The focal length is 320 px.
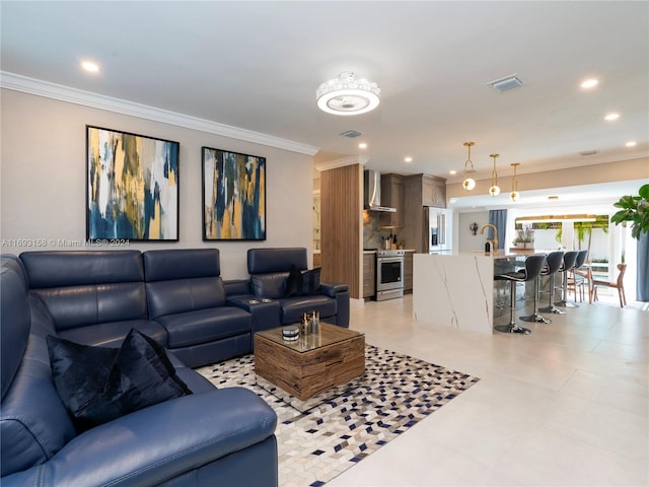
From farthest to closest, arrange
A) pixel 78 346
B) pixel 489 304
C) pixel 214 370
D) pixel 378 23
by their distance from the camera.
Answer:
pixel 489 304 > pixel 214 370 > pixel 378 23 > pixel 78 346

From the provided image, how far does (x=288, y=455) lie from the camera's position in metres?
1.82

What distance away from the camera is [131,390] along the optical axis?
3.87 feet

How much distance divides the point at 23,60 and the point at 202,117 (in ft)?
5.19

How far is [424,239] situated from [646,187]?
486cm

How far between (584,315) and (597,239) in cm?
460

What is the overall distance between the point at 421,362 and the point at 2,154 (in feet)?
13.8

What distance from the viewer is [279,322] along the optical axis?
11.7ft

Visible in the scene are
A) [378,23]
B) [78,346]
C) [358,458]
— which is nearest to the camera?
[78,346]

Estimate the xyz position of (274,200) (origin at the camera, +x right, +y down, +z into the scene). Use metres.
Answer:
(-0.73, -0.63, 4.73)

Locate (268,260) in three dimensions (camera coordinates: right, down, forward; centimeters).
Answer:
(-74, 22, 424)

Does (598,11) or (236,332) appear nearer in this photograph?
(598,11)

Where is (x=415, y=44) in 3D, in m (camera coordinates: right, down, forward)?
(0.66, -1.44, 2.34)

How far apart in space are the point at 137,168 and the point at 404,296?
537 cm

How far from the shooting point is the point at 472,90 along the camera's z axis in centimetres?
309

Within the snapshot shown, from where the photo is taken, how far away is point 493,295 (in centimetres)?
409

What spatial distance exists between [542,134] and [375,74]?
2.92 metres

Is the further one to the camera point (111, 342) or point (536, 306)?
point (536, 306)

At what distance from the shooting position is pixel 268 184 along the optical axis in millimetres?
4648

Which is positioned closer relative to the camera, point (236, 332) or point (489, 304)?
point (236, 332)

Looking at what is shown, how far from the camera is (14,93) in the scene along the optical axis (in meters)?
2.88

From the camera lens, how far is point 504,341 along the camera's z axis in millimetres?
3750

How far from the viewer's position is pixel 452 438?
6.40 feet
